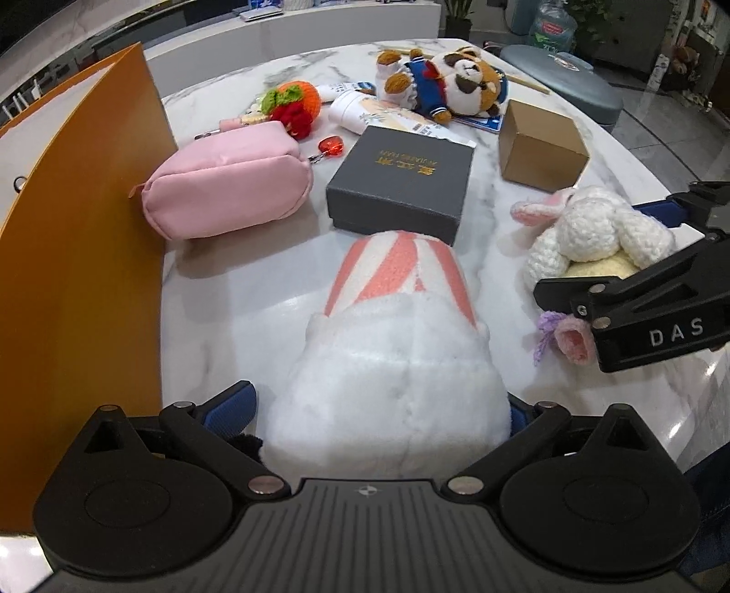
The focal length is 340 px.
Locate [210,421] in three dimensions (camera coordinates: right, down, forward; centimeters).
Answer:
(-4.7, 3.5, 9.0)

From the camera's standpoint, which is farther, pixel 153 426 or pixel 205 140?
pixel 205 140

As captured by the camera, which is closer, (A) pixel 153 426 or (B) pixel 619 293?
(A) pixel 153 426

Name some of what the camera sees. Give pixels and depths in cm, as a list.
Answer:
- pink pouch (228, 183): 14.5 cm
- dark grey gift box (402, 180): 17.5 cm
- white crocheted bunny (593, 233): 12.8 cm
- orange board (78, 256): 9.7 cm

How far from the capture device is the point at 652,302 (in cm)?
8.3

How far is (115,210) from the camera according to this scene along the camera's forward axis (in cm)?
13.1

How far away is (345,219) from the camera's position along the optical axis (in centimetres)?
18.9

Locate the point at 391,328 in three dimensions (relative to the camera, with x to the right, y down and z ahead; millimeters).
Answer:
(7, 6, 92)

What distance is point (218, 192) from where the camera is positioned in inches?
5.73

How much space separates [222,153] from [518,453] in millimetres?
173

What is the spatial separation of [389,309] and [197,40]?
50.99 inches

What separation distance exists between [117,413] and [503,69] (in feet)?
1.72

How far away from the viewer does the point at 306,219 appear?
0.20 meters

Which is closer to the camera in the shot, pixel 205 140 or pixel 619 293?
pixel 619 293

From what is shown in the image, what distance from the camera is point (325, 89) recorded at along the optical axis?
0.896ft

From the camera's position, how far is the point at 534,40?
1.39 metres

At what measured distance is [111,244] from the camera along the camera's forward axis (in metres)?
0.12

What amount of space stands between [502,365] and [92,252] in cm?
19.8
